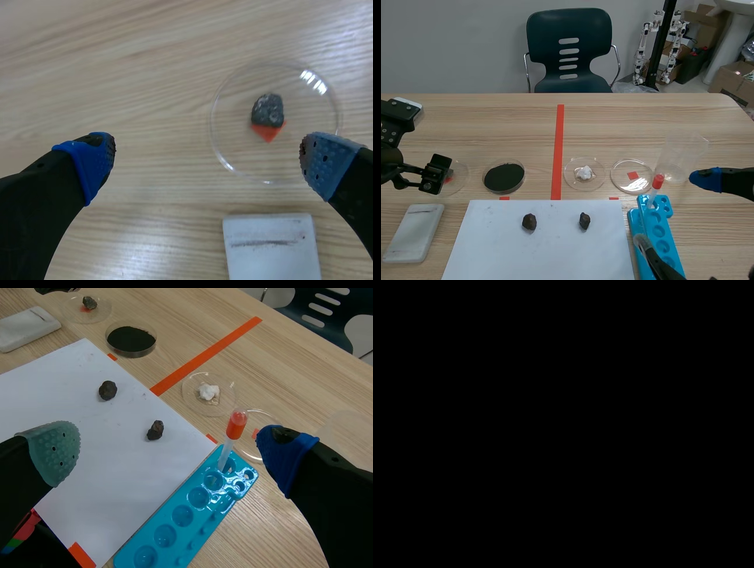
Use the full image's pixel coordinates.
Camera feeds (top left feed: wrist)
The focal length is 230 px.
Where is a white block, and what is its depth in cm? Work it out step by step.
Location: (271, 248)
Edge pixels: (224, 246), (316, 246)
Size in the image = 316 - 224 = 92 px
Physical size ≈ 6.2 cm
Depth = focal length · physical size / size in the image = 230 · 6.2 / 92 = 15.5 cm
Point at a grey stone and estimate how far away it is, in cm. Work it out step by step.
Location: (267, 108)
Edge pixels: (252, 110), (282, 110)
Size in the image = 282 - 252 = 30 px
Physical size ≈ 2.0 cm
Depth = focal length · physical size / size in the image = 230 · 2.0 / 30 = 15.3 cm
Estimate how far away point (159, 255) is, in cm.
20.3
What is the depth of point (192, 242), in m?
0.19
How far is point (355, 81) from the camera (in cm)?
15.4
